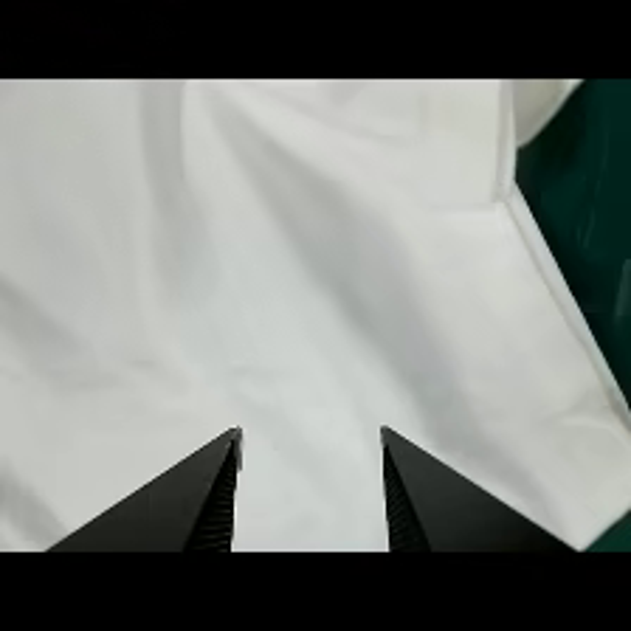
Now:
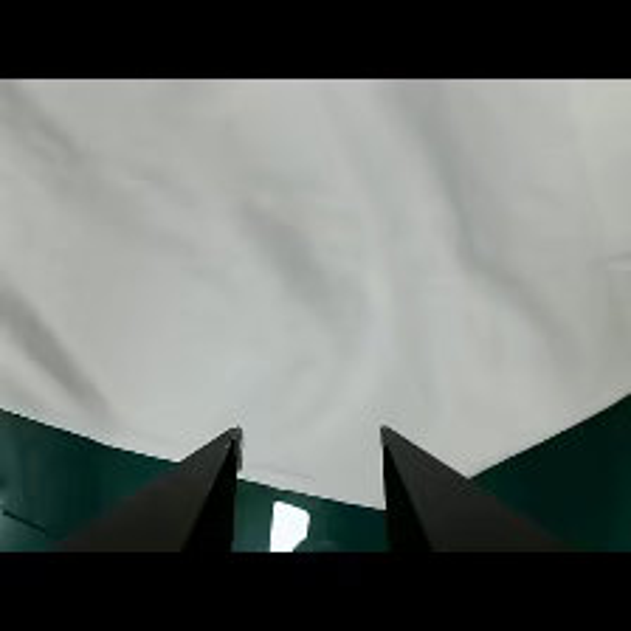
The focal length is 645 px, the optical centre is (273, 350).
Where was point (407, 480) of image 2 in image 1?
on the gripper
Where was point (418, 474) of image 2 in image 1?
on the gripper
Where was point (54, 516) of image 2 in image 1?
out of view
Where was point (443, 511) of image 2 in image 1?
on the gripper
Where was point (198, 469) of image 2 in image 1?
on the gripper
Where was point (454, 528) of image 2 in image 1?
on the gripper
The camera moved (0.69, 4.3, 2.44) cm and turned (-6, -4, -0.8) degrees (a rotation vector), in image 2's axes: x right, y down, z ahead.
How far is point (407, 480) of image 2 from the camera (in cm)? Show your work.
Same point in image 1: it moves with the camera, so can't triangulate
Depth by eye ≈ 15.4 cm
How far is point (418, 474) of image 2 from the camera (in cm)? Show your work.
Same point in image 1: it moves with the camera, so can't triangulate
Depth by eye ≈ 14.6 cm
